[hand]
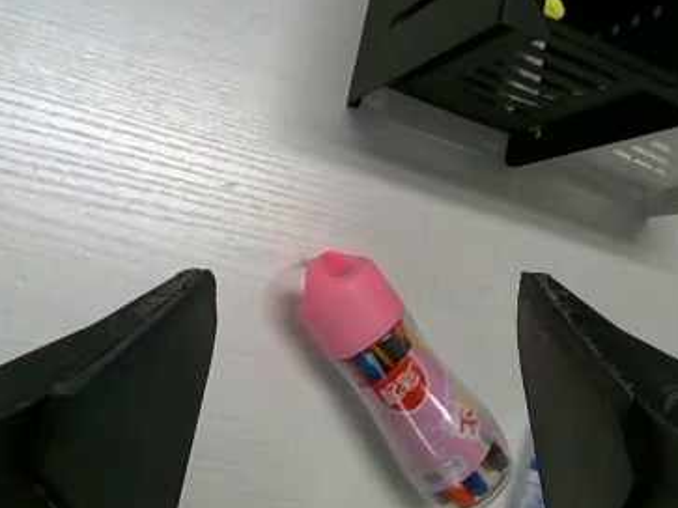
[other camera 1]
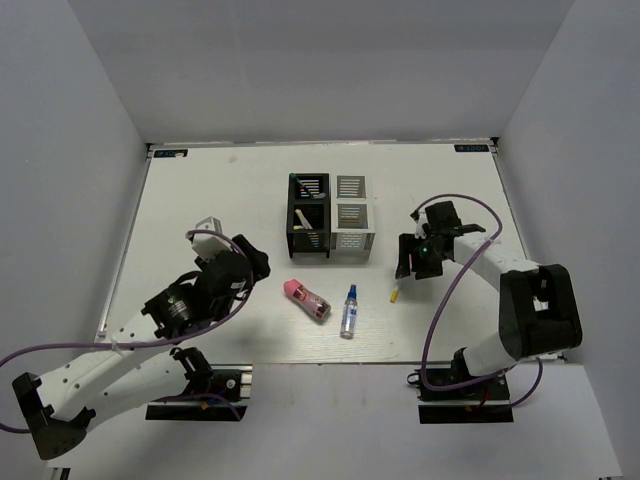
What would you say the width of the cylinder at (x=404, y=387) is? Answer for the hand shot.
about 38 mm

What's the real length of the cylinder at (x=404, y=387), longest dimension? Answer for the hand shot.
about 138 mm

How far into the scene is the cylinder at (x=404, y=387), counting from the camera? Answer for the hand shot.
about 320 mm

